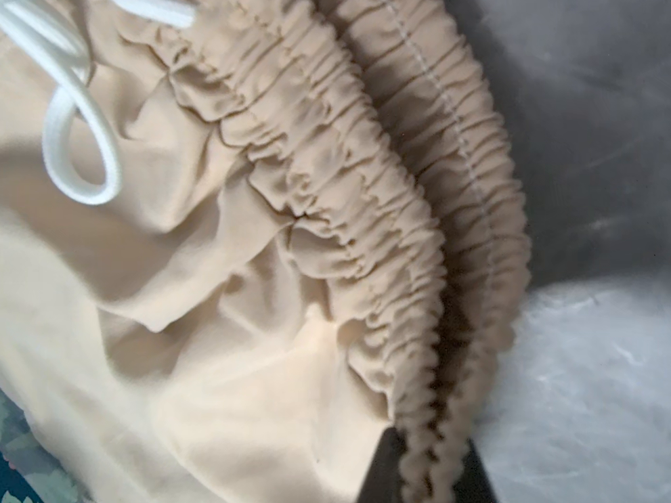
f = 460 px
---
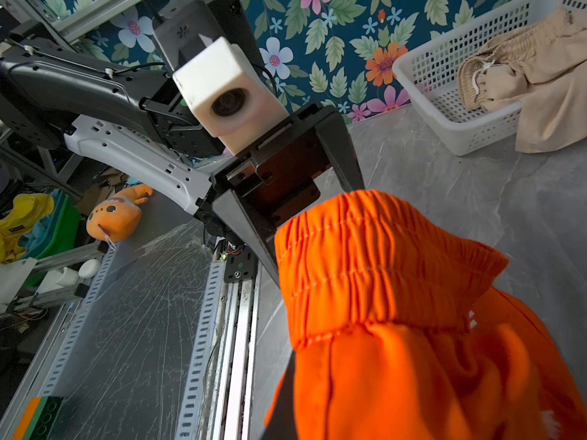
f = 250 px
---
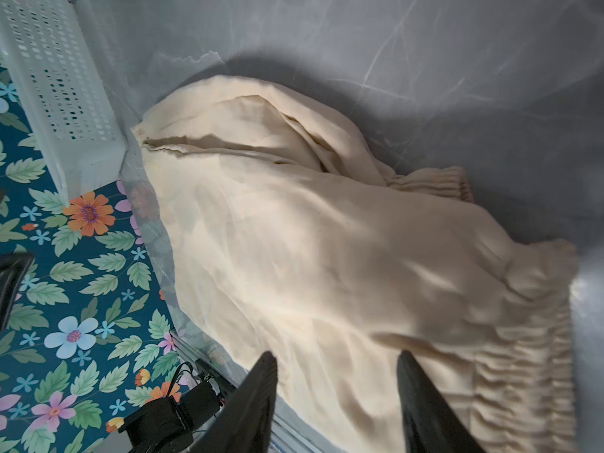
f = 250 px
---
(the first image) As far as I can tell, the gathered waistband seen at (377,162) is 3.9 inches from the camera.
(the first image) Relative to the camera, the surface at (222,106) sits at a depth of 4.6 inches.
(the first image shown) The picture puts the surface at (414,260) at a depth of 4.0 inches.
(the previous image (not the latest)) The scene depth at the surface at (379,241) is 3.2 inches.
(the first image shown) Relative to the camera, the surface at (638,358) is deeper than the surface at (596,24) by 1.1 inches.
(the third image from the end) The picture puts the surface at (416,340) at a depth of 3.8 inches.
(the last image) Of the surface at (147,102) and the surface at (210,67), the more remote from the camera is the surface at (147,102).
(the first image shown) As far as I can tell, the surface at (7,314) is 12.7 inches from the camera.
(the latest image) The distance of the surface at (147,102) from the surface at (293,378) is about 15.6 inches.
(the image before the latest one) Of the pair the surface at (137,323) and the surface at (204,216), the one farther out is the surface at (137,323).
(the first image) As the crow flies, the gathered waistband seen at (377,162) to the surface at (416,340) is 1.5 inches.
